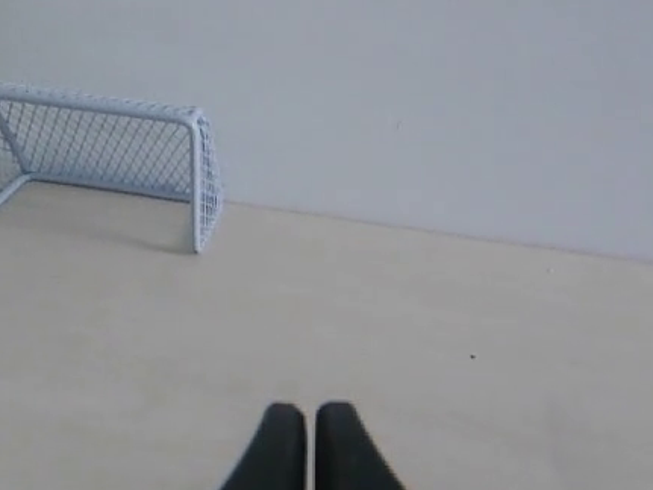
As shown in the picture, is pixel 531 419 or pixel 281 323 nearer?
pixel 531 419

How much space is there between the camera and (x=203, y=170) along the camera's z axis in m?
0.62

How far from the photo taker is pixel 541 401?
1.714ft

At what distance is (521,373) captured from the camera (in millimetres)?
545

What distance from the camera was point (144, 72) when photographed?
0.65 m

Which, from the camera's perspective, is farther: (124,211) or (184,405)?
(124,211)

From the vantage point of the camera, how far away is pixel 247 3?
0.60 metres

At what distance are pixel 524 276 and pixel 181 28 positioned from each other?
0.36 metres

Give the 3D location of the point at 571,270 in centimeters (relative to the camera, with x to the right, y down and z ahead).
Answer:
(21.7, 2.3, 66.5)

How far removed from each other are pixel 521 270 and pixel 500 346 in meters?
0.11

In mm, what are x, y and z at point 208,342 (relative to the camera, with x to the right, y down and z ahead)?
(-86, 71, 544)

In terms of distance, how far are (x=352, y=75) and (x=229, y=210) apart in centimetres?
17.6

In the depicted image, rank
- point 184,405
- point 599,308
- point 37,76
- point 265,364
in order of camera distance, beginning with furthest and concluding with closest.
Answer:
point 37,76
point 599,308
point 265,364
point 184,405

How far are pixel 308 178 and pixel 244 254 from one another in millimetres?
97

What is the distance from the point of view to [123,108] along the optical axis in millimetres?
568

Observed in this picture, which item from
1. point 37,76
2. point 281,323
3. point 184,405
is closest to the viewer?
point 184,405

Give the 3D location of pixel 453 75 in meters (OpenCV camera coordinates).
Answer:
(0.103, -0.137, 0.608)

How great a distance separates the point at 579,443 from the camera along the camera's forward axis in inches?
19.40

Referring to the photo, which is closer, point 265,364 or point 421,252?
point 265,364

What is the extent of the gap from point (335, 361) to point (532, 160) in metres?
0.25

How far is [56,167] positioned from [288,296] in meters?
0.27

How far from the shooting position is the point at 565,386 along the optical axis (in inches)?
21.18

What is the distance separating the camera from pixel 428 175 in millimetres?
665
